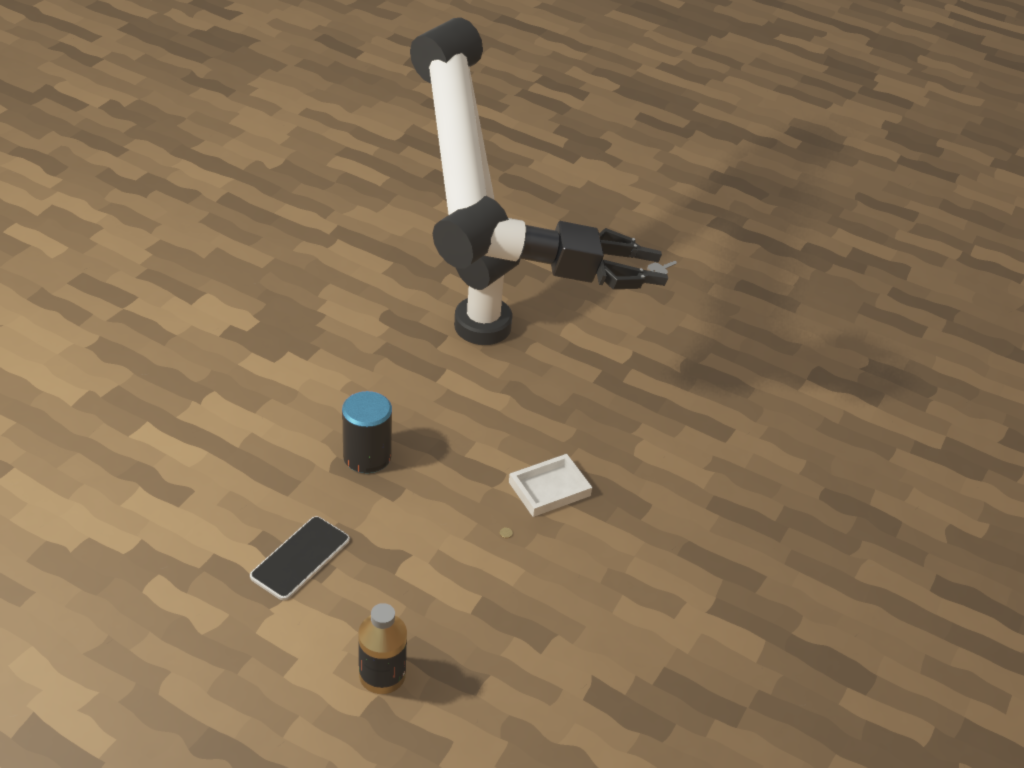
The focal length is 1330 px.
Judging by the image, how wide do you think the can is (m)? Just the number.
0.07
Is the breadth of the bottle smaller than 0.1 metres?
yes
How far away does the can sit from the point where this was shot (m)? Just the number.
1.96
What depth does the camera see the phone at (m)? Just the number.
1.89
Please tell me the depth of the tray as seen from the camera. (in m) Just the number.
2.03
